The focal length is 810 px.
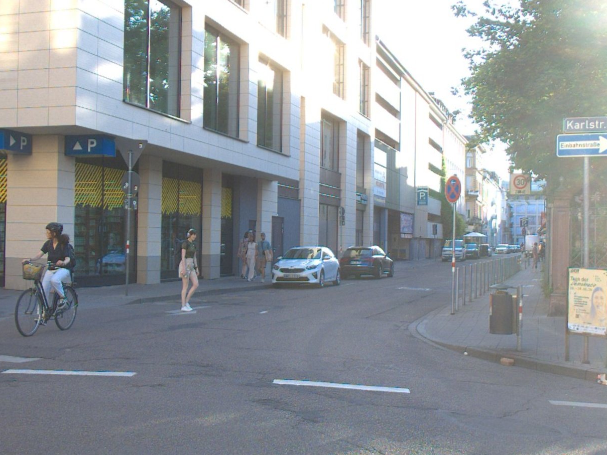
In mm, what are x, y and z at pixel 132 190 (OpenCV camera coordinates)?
(-4323, -878, 20383)

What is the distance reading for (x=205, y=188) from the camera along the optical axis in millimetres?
29479

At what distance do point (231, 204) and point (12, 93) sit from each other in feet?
45.8

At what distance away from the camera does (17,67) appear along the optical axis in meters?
19.0

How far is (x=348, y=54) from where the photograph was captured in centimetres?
4799

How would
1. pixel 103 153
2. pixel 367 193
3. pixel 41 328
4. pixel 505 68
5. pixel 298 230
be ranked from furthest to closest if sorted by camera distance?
pixel 367 193
pixel 298 230
pixel 103 153
pixel 505 68
pixel 41 328

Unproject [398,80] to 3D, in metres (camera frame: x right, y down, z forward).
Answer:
(7.63, -11.33, 65.52)

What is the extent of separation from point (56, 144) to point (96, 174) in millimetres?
2359

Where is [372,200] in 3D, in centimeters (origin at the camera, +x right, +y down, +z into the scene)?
(463, -169, 5454)

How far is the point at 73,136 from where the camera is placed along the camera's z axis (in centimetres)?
2034

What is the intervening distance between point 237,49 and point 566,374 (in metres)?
20.9

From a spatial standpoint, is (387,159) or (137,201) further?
(387,159)

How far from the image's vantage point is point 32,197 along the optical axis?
2033 centimetres

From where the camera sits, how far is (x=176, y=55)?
24615 millimetres

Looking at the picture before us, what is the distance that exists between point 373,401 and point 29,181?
1483 centimetres

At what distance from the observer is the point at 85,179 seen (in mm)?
21912

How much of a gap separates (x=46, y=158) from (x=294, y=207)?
19545 millimetres

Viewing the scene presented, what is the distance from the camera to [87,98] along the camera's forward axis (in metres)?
18.8

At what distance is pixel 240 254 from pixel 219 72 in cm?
2599

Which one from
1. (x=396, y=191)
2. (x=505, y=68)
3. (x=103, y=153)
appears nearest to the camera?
(x=505, y=68)

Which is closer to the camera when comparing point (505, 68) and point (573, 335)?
point (573, 335)

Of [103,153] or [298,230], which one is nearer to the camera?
[103,153]

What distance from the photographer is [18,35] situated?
62.3 feet
